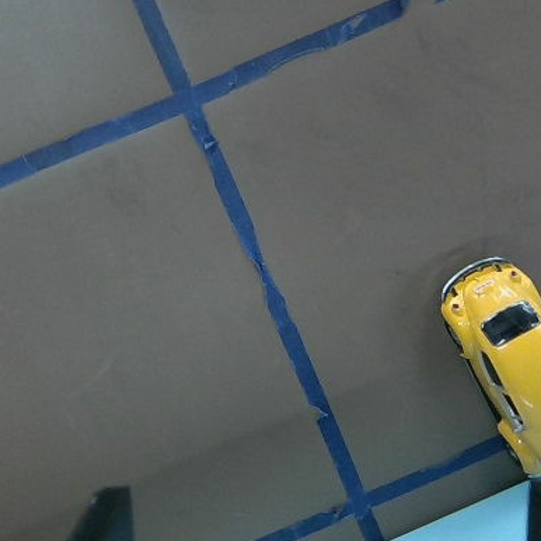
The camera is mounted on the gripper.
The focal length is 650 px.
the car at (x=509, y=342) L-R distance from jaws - Right by 9 cm.
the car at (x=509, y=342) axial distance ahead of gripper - 13 cm.
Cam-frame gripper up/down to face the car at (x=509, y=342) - Up.
